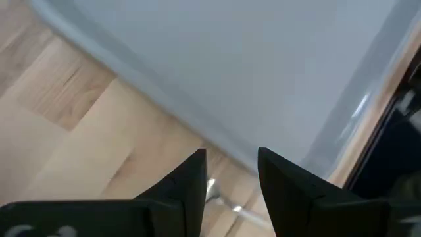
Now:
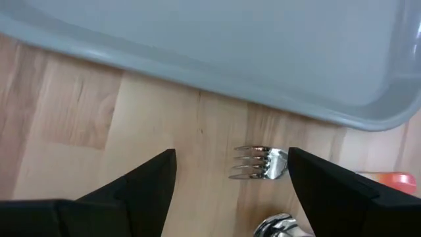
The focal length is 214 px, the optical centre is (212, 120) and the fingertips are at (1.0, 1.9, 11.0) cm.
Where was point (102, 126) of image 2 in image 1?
[79, 111]
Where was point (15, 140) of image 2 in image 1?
out of view
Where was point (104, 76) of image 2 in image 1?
[98, 72]
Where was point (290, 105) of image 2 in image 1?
[234, 152]
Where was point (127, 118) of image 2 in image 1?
[103, 114]
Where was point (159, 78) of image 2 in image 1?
[145, 96]
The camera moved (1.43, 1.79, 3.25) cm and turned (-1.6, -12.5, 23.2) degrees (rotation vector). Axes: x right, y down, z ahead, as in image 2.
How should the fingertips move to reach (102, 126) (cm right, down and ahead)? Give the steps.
Same point in image 1: (79, 111)
Lens distortion: small
With the camera's turn undone = (79, 111) rotated by (1.6, 12.5, -23.2) degrees = (141, 145)
Parallax in x = 141 - 102 = 39 px
Pixels from centre = 141 - 212 = -71 px
Depth = (focal length × move right - pixels from centre × move ahead) / parallax = (214 × 1.43 - (-71) × 3.25) / 39 = (306.02 - (-230.75)) / 39 = 536.77 / 39 = 13.8 cm
Right of the camera = (x - centre x) × depth / focal length = (102 - 212) × 13.8 / 214 = -7.1 cm
Down from the camera = (y - centre y) × depth / focal length = (126 - 120) × 13.8 / 214 = 0.4 cm
From the fingertips = (right, down, depth) - fingertips = (-7.1, 0.4, 13.8) - (1.0, 1.9, 11.0) = (-8.1, -1.5, 2.8) cm
Between the fingers? no
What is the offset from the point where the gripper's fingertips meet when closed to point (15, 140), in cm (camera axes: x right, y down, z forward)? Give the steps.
Same point in image 1: out of view, so can't triangulate
Depth by eye ≈ 13.2 cm
Right of the camera ≈ -12.3 cm
Down from the camera ≈ 1.2 cm
From the fingertips = (right, down, depth) - fingertips = (-12.3, 1.2, 13.2) - (1.0, 1.9, 11.0) = (-13.3, -0.7, 2.2) cm
Between the fingers? no
